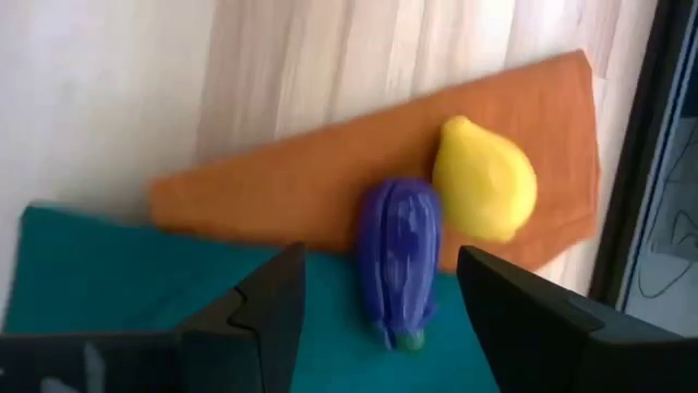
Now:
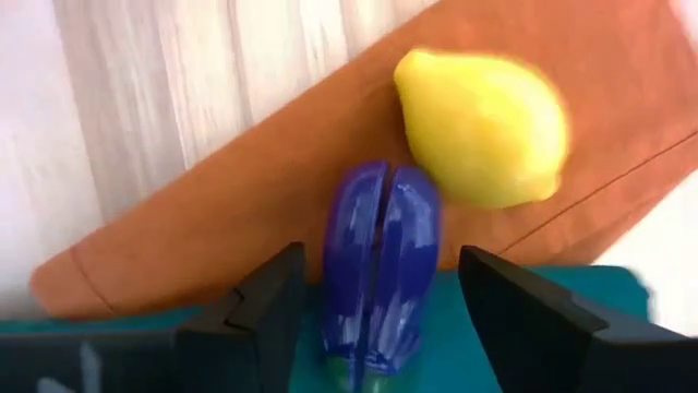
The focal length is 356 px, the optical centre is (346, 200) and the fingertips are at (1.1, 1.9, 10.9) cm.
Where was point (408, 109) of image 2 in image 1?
[443, 155]
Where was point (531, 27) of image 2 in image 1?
[524, 123]
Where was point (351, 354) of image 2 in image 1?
[380, 321]
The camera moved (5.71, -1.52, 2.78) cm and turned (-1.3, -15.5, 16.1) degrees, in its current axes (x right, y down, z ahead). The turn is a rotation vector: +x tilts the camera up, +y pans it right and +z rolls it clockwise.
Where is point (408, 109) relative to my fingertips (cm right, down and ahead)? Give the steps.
Same point in image 1: (443, 155)
Lens distortion: small
Without the rotation = (443, 155) rotated by (1.3, 15.5, -16.1) degrees = (536, 98)
Parallax in x = 536 - 408 = 128 px
Pixels from centre = 536 - 346 = 190 px
Depth = (focal length * move right - pixels from centre * move ahead) / parallax = (356 * 5.71 - 190 * 2.78) / 128 = (2032.76 - 528.2) / 128 = 1504.56 / 128 = 11.8 cm
Right of the camera = (x - centre x) * depth / focal length = (408 - 346) * 11.8 / 356 = 2.1 cm
Down from the camera = (y - centre y) * depth / focal length = (109 - 200) * 11.8 / 356 = -3.0 cm
From the fingertips = (right, down, depth) - fingertips = (2.1, -3.0, 11.8) - (1.1, 1.9, 10.9) = (1.0, -4.9, 0.9) cm
Between the fingers? no
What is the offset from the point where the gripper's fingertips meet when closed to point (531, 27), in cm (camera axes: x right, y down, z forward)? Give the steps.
Same point in image 1: (524, 123)
Lens distortion: small
Without the rotation = (524, 123) rotated by (1.3, 15.5, -16.1) degrees = (629, 28)
Parallax in x = 629 - 531 = 98 px
Pixels from centre = 629 - 346 = 283 px
Depth = (focal length * move right - pixels from centre * move ahead) / parallax = (356 * 5.71 - 283 * 2.78) / 98 = (2032.76 - 786.74) / 98 = 1246.02 / 98 = 12.7 cm
Right of the camera = (x - centre x) * depth / focal length = (531 - 346) * 12.7 / 356 = 6.6 cm
Down from the camera = (y - centre y) * depth / focal length = (27 - 200) * 12.7 / 356 = -6.2 cm
From the fingertips = (right, down, depth) - fingertips = (6.6, -6.2, 12.7) - (1.1, 1.9, 10.9) = (5.5, -8.1, 1.8) cm
Between the fingers? no
